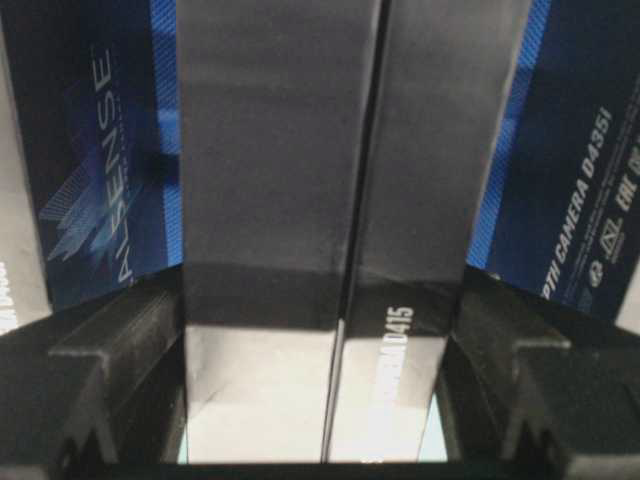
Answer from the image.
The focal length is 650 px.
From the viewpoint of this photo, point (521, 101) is 199 millimeters away.
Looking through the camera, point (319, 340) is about 126 millimeters away.
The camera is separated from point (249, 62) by 100 millimeters.
